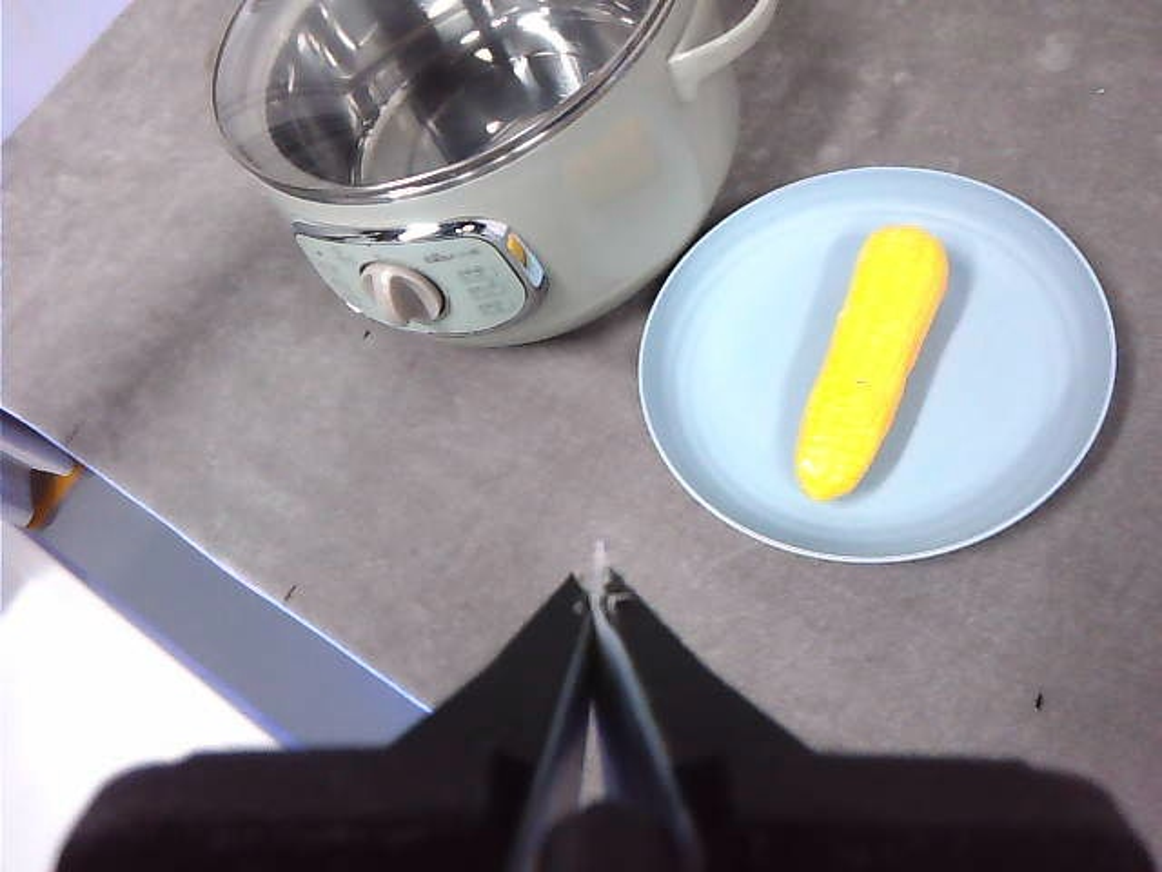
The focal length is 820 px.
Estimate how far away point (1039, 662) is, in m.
0.312
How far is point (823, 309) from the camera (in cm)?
40.0
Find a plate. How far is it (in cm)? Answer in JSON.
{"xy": [1035, 327], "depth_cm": 36.4}
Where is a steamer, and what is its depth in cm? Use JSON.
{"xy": [492, 148], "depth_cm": 32.3}
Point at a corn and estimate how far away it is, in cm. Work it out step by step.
Location: (872, 356)
Endpoints: (821, 501), (918, 227)
Span in pixels = √((918 - 821)² + (501 - 227)²) = 291 px
Real span ≈ 13.0 cm
Depth = focal length · real span / span in pixels = 820 · 13.0 / 291 = 36.6 cm
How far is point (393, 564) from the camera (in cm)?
41.7
